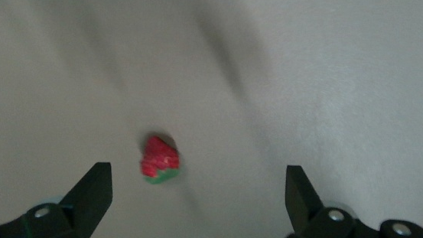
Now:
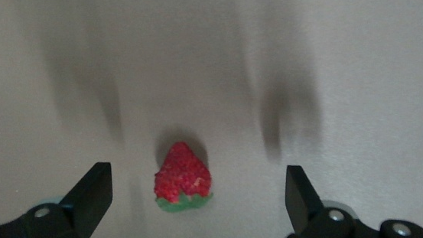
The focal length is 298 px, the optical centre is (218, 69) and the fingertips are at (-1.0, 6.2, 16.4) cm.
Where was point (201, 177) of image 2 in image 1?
[168, 156]
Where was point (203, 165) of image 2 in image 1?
[170, 147]
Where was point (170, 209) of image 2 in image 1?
[154, 180]
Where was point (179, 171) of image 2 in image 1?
[152, 156]
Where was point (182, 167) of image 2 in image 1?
[154, 153]
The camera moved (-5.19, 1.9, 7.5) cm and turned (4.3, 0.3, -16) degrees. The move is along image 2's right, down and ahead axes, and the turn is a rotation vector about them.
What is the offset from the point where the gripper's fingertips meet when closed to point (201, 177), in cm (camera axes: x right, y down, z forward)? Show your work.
Same point in image 1: (168, 156)
Lens distortion: small
With the camera's turn undone = (168, 156) rotated by (-4.3, -0.3, 16) degrees = (139, 163)
Parallax in x = 139 − 201 = -62 px
Pixels from centre = 139 − 218 = -79 px
Depth = (focal length × move right − pixels from centre × move ahead) / parallax = (298 × (-5.19) − (-79) × 7.5) / (-62) = (-1546.62 − (-592.5)) / (-62) = -954.12 / (-62) = 15.4 cm
Right of the camera = (x − centre x) × depth / focal length = (201 − 218) × 15.4 / 298 = -0.9 cm
Down from the camera = (y − centre y) × depth / focal length = (177 − 69) × 15.4 / 298 = 5.6 cm
From the fingertips = (right, down, depth) − fingertips = (-0.9, 5.6, 15.4) − (-1.0, 6.2, 16.4) = (0.1, -0.6, -1.0) cm
Would the fingertips close on that exact spot? yes
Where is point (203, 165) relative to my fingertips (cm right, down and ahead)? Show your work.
Same point in image 1: (170, 147)
Lens distortion: small
With the camera's turn undone = (170, 147) rotated by (-4.3, -0.3, 16) degrees = (144, 154)
Parallax in x = 144 − 203 = -59 px
Pixels from centre = 144 − 218 = -74 px
Depth = (focal length × move right − pixels from centre × move ahead) / parallax = (298 × (-5.19) − (-74) × 7.5) / (-59) = (-1546.62 − (-555)) / (-59) = -991.62 / (-59) = 16.8 cm
Right of the camera = (x − centre x) × depth / focal length = (203 − 218) × 16.8 / 298 = -0.8 cm
Down from the camera = (y − centre y) × depth / focal length = (165 − 69) × 16.8 / 298 = 5.4 cm
From the fingertips = (right, down, depth) − fingertips = (-0.8, 5.4, 16.8) − (-1.0, 6.2, 16.4) = (0.2, -0.8, 0.4) cm
Would the fingertips close on that exact spot? maybe
